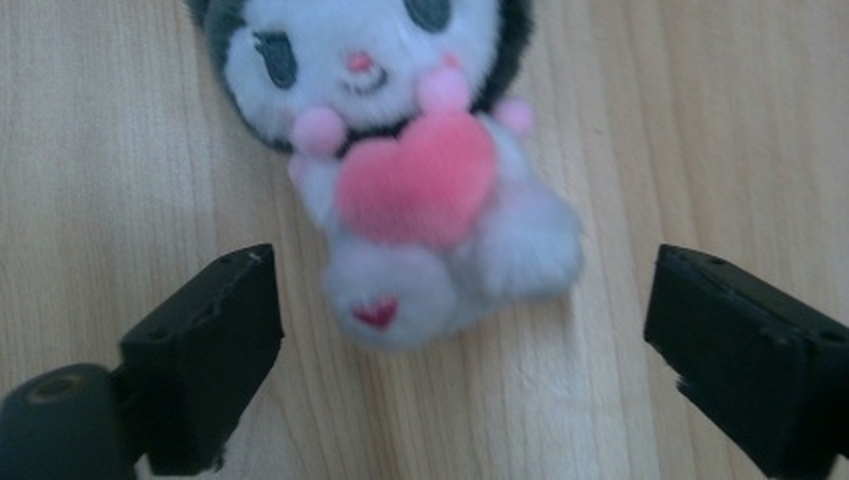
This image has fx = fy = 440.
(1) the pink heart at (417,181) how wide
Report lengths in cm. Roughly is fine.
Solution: ~3 cm
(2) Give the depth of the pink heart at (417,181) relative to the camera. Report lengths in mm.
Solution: ~77 mm
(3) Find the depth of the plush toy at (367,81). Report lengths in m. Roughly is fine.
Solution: ~0.08 m
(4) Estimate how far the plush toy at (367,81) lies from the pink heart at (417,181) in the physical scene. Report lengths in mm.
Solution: ~23 mm
